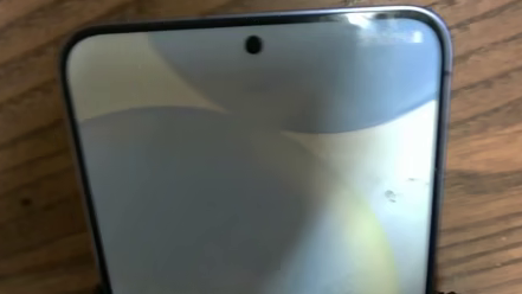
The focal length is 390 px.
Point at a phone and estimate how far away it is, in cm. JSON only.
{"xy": [258, 120], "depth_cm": 7.8}
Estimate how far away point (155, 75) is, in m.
0.076
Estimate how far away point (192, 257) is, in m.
0.087
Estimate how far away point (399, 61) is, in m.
0.077
